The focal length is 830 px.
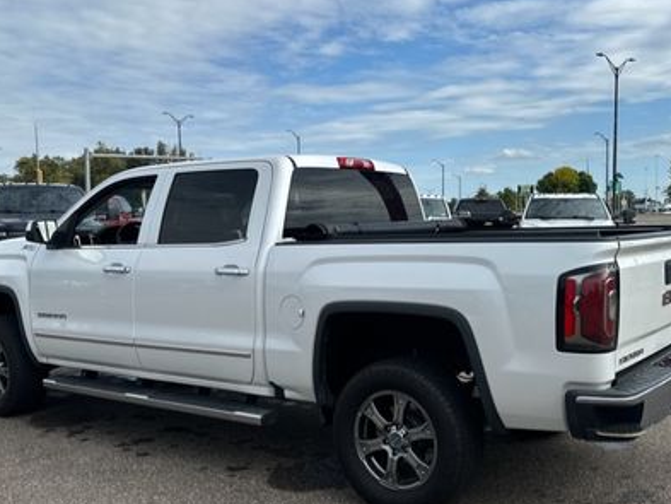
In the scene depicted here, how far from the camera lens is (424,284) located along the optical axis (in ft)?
12.8

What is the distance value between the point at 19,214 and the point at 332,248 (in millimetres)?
10969

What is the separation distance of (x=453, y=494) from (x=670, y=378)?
1174 mm

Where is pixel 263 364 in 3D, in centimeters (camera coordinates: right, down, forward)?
(-39, 62, 456)

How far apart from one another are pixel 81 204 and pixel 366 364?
2340mm

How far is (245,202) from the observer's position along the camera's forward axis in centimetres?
487

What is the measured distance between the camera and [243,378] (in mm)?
4685

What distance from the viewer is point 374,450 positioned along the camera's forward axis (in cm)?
420

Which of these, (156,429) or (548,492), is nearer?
(548,492)

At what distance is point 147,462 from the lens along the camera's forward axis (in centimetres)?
510

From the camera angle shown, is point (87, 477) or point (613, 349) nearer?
point (613, 349)

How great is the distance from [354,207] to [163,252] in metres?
1.23

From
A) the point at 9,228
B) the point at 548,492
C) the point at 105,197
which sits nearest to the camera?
the point at 548,492

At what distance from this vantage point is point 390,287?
401cm

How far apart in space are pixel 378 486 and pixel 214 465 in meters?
1.28

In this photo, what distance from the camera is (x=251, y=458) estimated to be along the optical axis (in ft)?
16.9

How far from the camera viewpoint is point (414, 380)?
3.97 m

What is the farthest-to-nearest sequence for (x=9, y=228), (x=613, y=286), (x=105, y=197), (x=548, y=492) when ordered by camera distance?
(x=9, y=228), (x=105, y=197), (x=548, y=492), (x=613, y=286)

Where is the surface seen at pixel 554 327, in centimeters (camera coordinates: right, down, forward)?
(95, 33, 355)

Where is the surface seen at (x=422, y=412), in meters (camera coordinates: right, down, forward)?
(0.43, 0.78, 4.01)

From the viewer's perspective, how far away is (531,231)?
12.5ft

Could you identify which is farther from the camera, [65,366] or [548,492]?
[65,366]

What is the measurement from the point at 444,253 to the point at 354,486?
134cm
